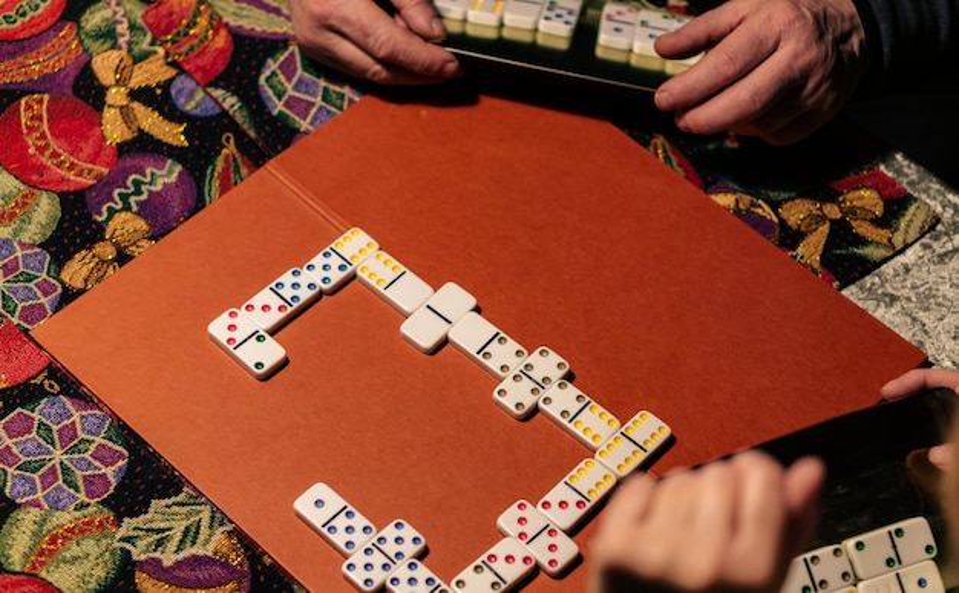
What is the true length of the white domino tile located at (890, 547), not its size in pixels in cm? No need to be exact. Answer in a sentence.
=> My estimate is 5cm.
Wider than 3.8cm? I mean the white domino tile located at (890, 547). Answer yes or no.
=> no
Can I get the width of the domino with yellow dots located at (578, 494) in cm? No need to be exact. Answer in a sentence.
=> It measures about 2cm.
